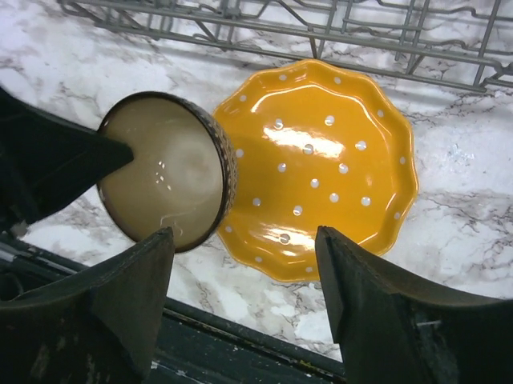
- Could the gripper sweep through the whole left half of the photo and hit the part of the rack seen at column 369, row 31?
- No
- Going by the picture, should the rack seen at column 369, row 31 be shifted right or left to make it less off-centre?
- Left
